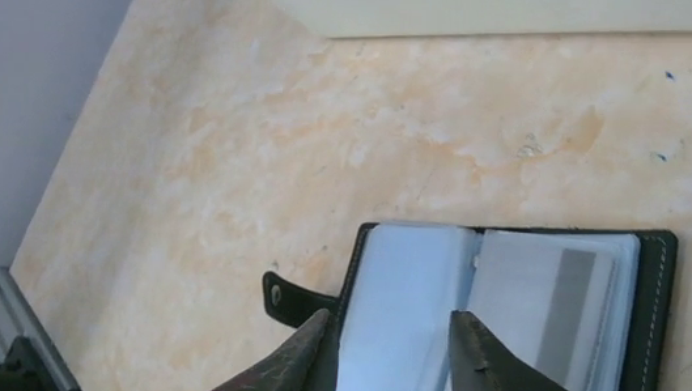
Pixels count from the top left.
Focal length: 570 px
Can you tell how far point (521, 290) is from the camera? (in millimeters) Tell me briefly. Point (521, 290) lies at roughly 208 mm from the camera.
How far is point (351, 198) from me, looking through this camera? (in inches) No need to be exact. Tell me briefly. The estimated depth of point (351, 198) from the camera is 13 in.
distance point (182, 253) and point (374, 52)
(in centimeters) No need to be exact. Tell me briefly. The distance separating point (182, 253) and point (374, 52) is roughly 21 cm.
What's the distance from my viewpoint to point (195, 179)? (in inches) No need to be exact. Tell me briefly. From the lens, point (195, 179) is about 18 in away.
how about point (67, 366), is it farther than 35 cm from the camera Yes.
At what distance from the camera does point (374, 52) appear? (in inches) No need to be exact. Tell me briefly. The distance from the camera to point (374, 52) is 14 in.
